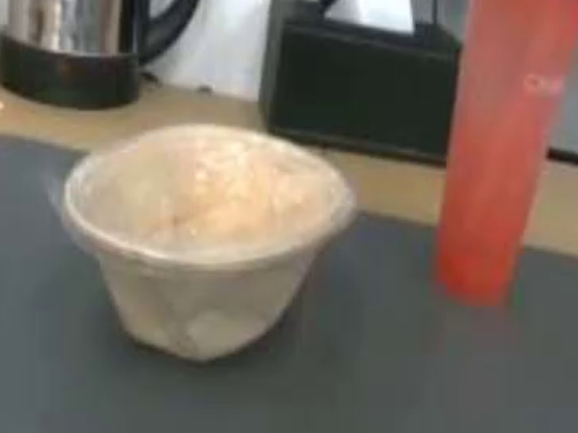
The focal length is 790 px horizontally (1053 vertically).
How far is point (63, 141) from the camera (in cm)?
70.2
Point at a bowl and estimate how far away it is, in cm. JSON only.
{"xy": [207, 220], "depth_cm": 52.7}
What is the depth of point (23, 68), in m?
0.770
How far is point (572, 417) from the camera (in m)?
0.468
